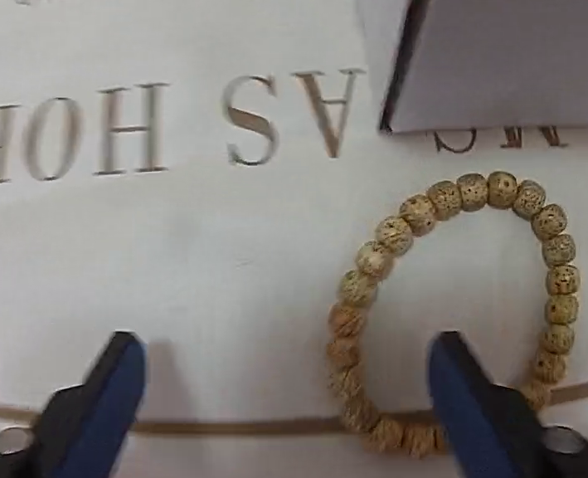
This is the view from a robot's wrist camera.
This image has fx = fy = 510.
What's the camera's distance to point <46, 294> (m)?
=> 0.141 m
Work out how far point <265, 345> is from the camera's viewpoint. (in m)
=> 0.136 m
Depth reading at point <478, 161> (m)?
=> 0.142 m
